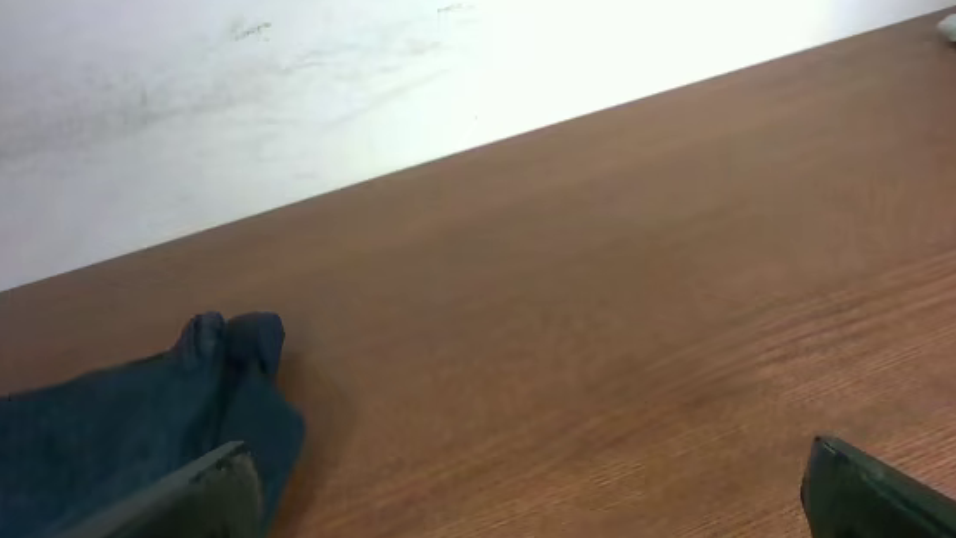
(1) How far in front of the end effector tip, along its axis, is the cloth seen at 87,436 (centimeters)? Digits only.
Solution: 16.9
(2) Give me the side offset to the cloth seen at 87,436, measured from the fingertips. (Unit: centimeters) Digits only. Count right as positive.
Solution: -25.4
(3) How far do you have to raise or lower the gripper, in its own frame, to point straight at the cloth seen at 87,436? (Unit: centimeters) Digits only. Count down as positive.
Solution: 15.0
